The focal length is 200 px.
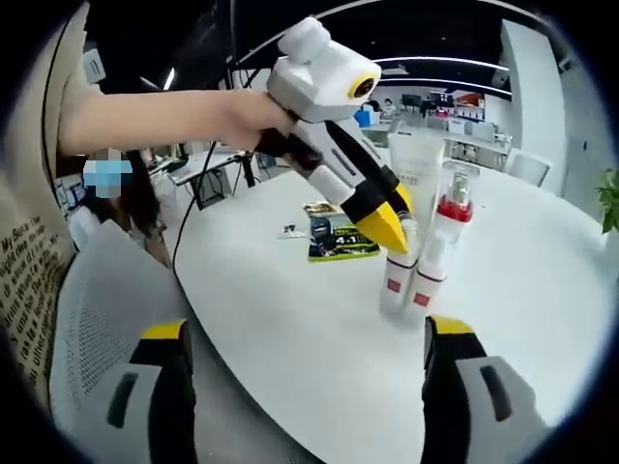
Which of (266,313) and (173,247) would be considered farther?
(173,247)

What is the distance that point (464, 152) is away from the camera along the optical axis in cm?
306.4

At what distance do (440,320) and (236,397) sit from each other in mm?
202

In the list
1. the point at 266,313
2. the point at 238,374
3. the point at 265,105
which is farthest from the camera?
the point at 266,313

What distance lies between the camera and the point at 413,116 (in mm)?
3481

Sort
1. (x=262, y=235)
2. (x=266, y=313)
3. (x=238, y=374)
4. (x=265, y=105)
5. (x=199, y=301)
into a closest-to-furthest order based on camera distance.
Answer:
(x=265, y=105)
(x=238, y=374)
(x=266, y=313)
(x=199, y=301)
(x=262, y=235)

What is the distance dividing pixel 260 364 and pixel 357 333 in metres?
0.113

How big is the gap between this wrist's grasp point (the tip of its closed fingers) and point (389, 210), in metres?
0.090

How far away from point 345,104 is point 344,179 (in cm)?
6.3

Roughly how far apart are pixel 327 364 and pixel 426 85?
244.78 inches

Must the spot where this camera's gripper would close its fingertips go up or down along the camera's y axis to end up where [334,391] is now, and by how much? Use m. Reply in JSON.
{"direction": "down", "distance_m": 0.096}

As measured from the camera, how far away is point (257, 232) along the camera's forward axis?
427 mm

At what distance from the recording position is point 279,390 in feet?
0.509

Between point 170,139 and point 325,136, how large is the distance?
139 mm

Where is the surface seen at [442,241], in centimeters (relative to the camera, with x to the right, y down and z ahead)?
(10.8, 0.7, 13.7)

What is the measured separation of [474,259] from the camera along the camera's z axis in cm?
25.4

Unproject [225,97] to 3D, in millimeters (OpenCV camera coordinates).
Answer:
(-70, -116, 136)

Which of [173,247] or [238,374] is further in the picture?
[173,247]

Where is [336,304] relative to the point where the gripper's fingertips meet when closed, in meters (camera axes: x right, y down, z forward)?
(0.025, 0.037, 0.116)

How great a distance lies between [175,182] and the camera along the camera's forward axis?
1.739ft

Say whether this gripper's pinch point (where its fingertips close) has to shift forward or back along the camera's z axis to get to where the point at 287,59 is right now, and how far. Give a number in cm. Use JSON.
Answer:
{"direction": "back", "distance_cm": 2.0}

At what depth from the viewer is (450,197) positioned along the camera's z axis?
0.159 meters

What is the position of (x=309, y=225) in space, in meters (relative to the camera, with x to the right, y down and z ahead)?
(0.003, -0.013, 0.422)

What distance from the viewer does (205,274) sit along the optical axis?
0.326 meters

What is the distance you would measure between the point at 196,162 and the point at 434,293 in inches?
34.34

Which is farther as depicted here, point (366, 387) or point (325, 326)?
point (325, 326)

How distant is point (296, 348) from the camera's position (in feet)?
0.647
